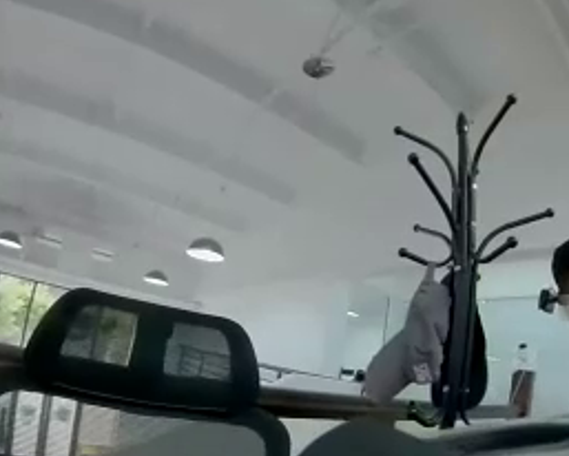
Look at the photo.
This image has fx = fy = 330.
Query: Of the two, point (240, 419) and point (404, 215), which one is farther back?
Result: point (404, 215)
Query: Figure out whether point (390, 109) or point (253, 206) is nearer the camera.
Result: point (390, 109)
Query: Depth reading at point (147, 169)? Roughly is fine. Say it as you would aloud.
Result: four hundred thirty centimetres
